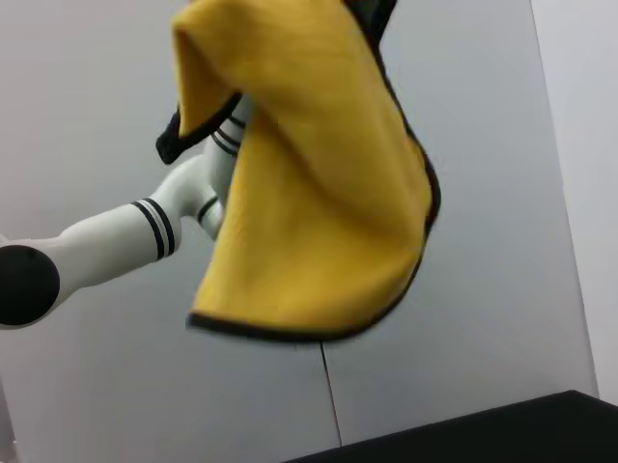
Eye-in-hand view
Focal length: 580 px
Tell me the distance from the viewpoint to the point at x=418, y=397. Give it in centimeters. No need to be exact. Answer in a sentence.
The z-distance from the camera to the point at x=418, y=397 is 86 centimeters.

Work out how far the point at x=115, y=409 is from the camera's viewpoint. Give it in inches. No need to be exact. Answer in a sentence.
The camera sees the point at x=115, y=409 at a depth of 31 inches.

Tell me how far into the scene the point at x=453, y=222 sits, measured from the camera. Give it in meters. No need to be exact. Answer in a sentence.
The range from the camera to the point at x=453, y=222 is 0.85 meters.

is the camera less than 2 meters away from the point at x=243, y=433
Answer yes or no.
yes

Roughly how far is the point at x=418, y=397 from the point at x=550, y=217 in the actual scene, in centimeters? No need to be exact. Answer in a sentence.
A straight line from the point at x=418, y=397 to the point at x=550, y=217 would be 33 centimeters long.

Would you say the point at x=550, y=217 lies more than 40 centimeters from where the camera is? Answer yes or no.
yes

